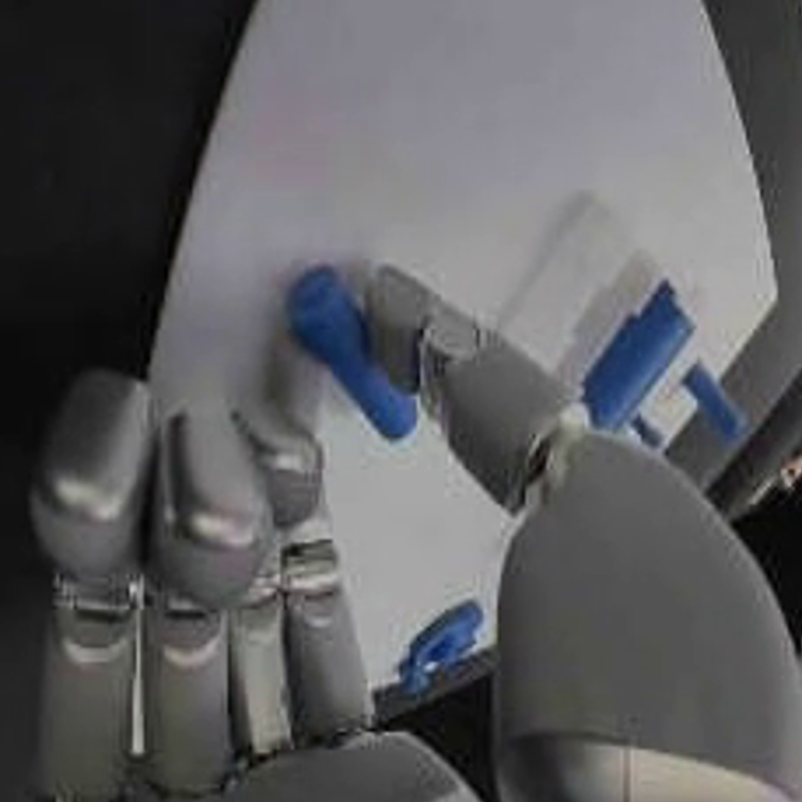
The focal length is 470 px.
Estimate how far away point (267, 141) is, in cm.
8.6
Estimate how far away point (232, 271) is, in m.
0.101
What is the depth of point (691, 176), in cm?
14.7
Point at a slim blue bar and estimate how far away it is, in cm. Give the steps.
Pixel: (320, 309)
Edges: (299, 277), (399, 437)
Size in the image = sqrt((399 - 299)**2 + (437 - 277)**2) = 189 px
Actual size ~ 4.7 cm
Depth = focal length * actual size / size in the image = 470 * 4.7 / 189 = 11.7 cm
